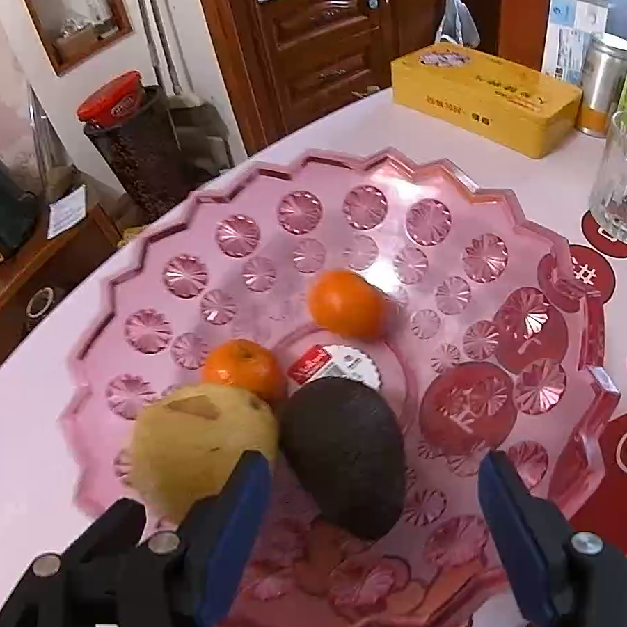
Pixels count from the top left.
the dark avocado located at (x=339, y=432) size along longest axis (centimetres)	7.3
